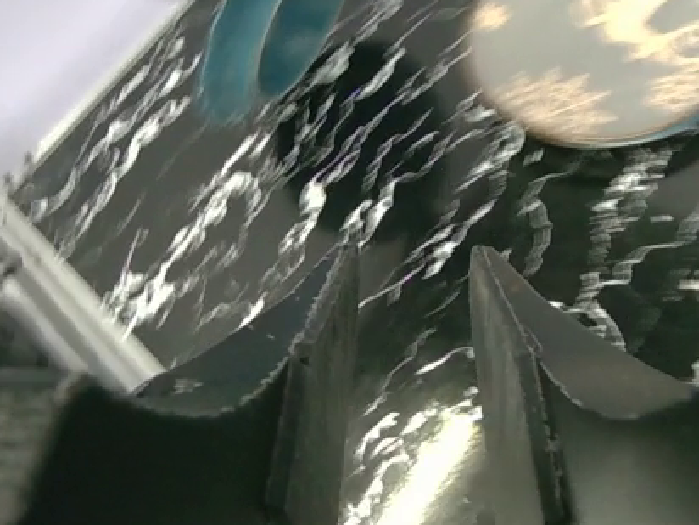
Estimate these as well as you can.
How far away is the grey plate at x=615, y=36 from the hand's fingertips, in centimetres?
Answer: 40.5
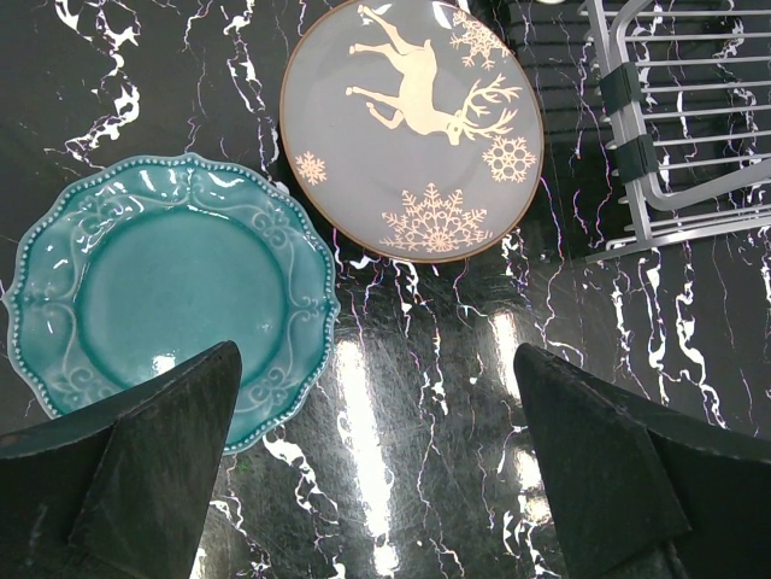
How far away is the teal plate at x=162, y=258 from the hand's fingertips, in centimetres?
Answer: 23.6
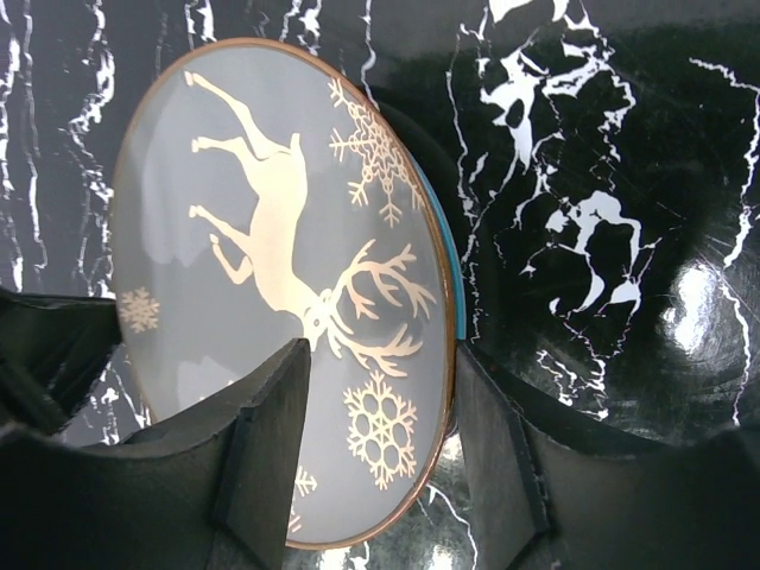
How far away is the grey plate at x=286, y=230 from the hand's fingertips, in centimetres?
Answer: 7.9
